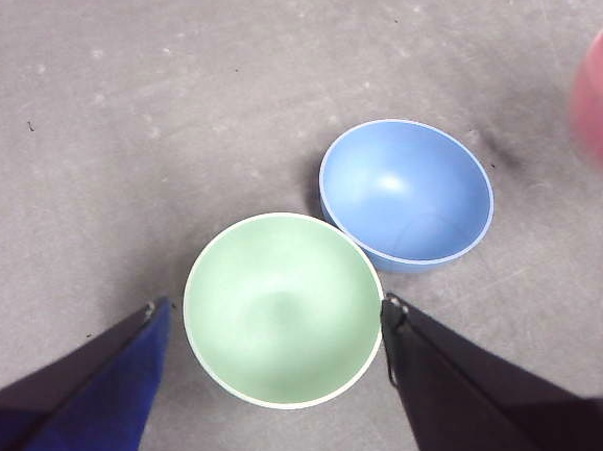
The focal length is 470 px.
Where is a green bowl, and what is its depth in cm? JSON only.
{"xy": [284, 293], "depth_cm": 42.7}
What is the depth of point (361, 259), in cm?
37.5
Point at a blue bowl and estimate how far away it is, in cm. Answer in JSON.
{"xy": [405, 189], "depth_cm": 47.9}
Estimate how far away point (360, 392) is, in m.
0.396
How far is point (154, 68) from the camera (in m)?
0.574
